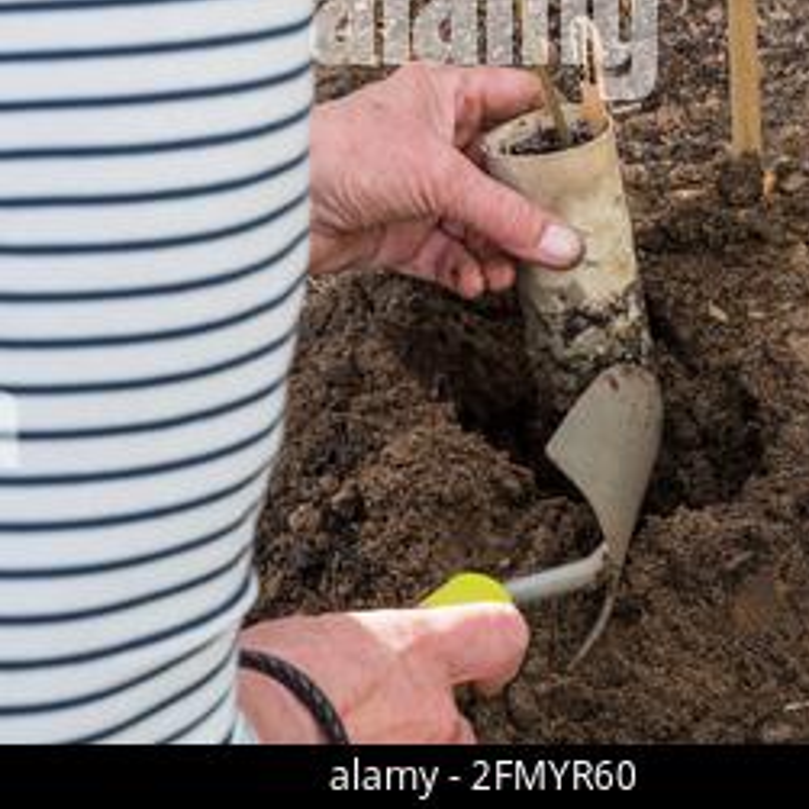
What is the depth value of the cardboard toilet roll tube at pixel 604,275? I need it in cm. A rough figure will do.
About 134 centimeters.
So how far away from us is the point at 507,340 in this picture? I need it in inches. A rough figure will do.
About 56 inches.
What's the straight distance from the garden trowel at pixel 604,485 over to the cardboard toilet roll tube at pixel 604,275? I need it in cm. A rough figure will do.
About 8 centimeters.
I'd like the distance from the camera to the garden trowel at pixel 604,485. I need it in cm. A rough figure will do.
About 131 centimeters.
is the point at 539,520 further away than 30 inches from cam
Yes.
